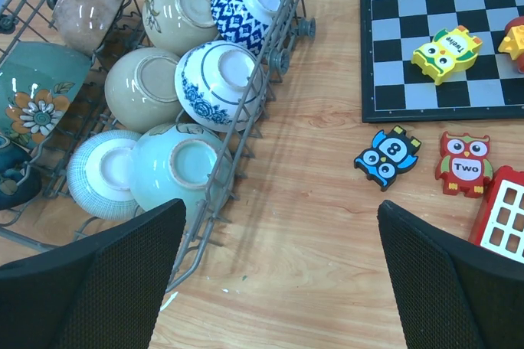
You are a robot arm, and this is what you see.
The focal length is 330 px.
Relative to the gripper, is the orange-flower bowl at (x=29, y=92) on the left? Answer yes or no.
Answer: yes
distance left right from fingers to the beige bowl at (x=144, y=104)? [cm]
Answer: It comes to 16.9 cm to the left.
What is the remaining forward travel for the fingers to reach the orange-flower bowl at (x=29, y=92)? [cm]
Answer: Around 23.5 cm to go.
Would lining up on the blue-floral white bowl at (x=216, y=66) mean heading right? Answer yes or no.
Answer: no
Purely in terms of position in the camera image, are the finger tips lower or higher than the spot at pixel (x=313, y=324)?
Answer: In the camera image, the finger tips appear higher than the spot at pixel (x=313, y=324).
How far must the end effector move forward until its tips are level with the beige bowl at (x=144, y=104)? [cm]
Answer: Something like 21.9 cm.
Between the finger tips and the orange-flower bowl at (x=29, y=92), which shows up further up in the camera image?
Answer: In the camera image, the orange-flower bowl at (x=29, y=92) appears further up.
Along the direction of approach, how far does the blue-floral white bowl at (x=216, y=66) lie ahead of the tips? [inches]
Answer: Something like 9.3 in.
